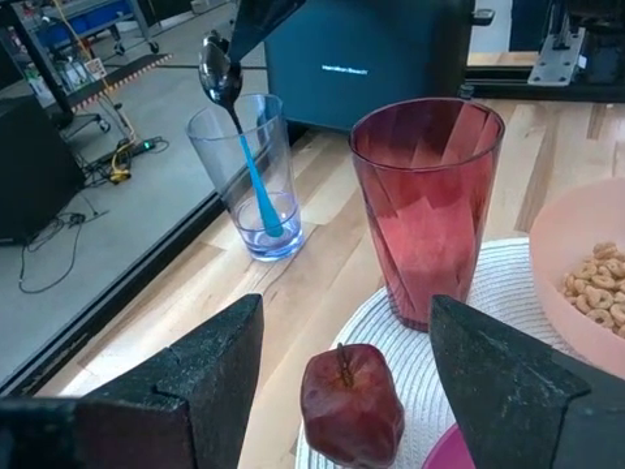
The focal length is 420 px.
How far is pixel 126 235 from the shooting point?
2046mm

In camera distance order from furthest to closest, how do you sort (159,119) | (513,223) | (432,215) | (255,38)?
1. (159,119)
2. (513,223)
3. (255,38)
4. (432,215)

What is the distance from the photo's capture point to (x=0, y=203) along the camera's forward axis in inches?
78.46

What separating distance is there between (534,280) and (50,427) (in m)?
0.301

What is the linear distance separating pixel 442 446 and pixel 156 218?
2065mm

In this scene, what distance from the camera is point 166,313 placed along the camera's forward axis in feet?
1.319

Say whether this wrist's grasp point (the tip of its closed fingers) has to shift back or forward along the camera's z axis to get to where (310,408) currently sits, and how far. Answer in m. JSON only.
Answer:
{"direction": "forward", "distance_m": 0.115}

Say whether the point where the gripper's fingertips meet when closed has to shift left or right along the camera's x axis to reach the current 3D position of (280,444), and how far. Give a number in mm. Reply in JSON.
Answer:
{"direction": "left", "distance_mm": 31}

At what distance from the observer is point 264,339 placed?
35.6cm

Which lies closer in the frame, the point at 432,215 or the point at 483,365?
the point at 483,365

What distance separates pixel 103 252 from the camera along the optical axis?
1.976 m

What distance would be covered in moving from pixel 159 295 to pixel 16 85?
381.7 cm

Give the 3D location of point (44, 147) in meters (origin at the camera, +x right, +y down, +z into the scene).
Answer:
(-1.437, -0.465, 2.237)

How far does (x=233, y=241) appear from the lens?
468 millimetres

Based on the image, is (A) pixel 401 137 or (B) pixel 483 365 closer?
(B) pixel 483 365

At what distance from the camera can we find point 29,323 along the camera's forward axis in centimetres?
169.0

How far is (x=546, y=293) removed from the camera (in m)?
0.269

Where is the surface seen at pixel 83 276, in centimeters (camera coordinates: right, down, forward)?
(-101.7, 18.9, 185.6)

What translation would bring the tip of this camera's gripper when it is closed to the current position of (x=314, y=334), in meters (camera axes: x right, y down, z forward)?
(-0.007, 0.063, 0.242)

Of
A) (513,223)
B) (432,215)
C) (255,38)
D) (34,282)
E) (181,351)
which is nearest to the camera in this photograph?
(181,351)

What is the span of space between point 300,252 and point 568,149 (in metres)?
0.328

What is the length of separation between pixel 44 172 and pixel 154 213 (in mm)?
673

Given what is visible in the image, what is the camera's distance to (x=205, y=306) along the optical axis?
400 mm

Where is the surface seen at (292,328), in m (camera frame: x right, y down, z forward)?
(-0.017, 0.081, 0.359)

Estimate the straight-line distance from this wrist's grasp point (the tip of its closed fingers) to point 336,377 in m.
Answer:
0.138

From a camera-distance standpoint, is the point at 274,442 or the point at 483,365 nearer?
the point at 483,365

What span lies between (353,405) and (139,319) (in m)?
0.262
